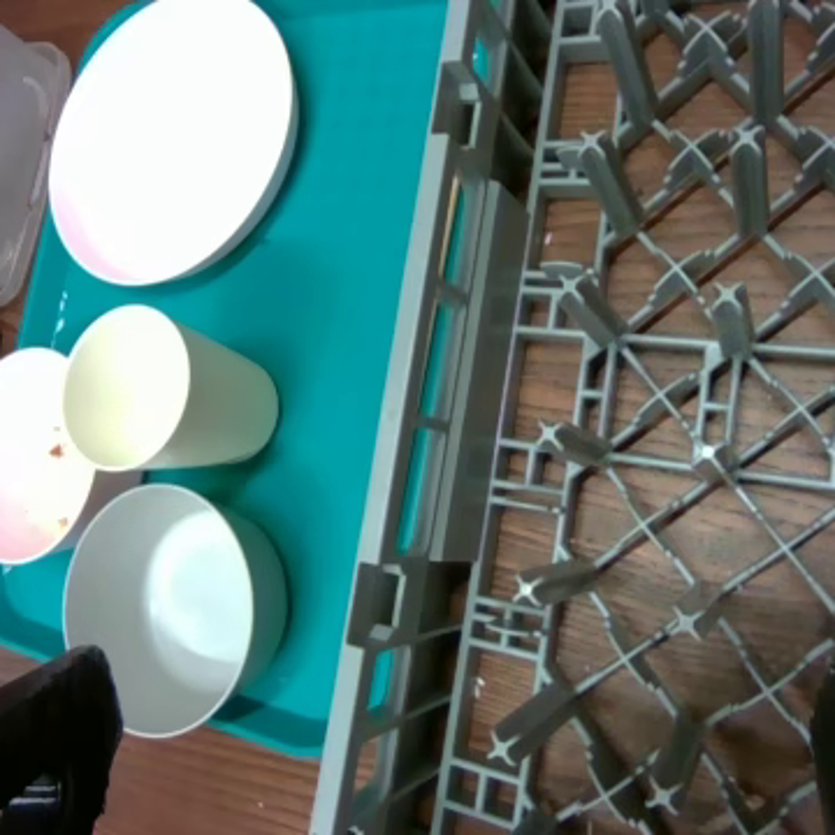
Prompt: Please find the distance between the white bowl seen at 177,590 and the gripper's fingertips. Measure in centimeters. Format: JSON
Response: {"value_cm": 36.0}

